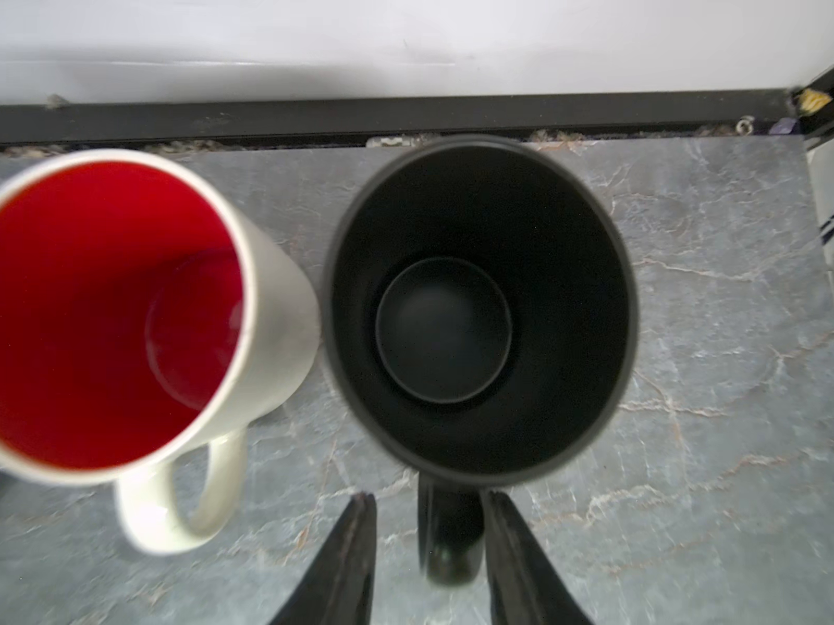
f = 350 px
If a right-to-left scan line sweeps across the photo, does it pass the gripper after or before the mug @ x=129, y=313?
A) before
B) after
Answer: A
Suppose a toy car drives from the mug straight to the photo's right side. Does it have to cross the middle of the photo?
A) yes
B) no
Answer: A
